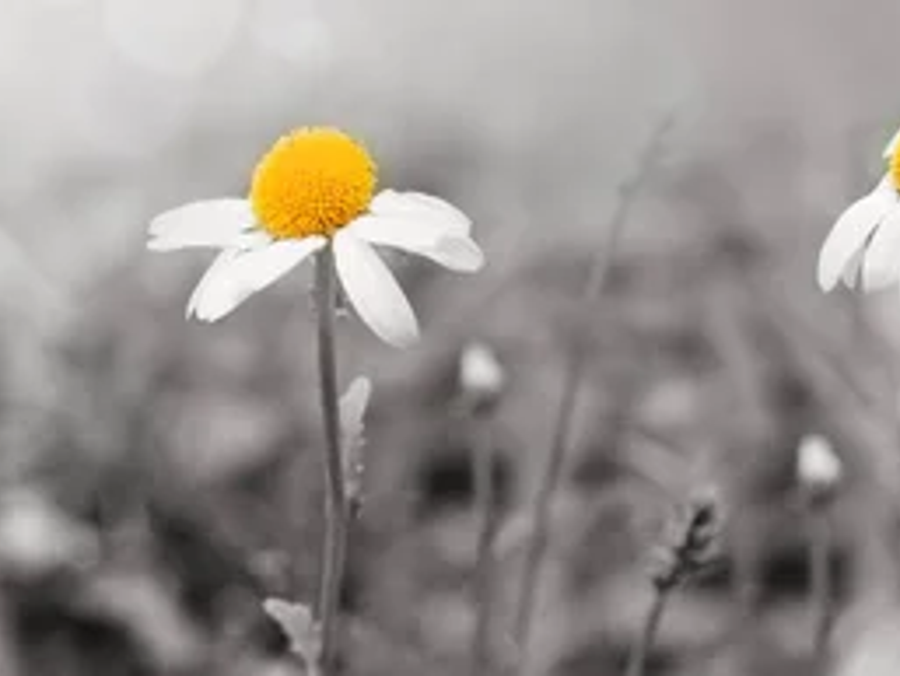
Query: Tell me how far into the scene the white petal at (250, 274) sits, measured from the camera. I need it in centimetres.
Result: 43.8cm.
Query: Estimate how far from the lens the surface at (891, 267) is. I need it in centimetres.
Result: 43.6cm.
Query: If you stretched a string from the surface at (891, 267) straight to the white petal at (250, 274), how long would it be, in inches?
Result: 2.8in.
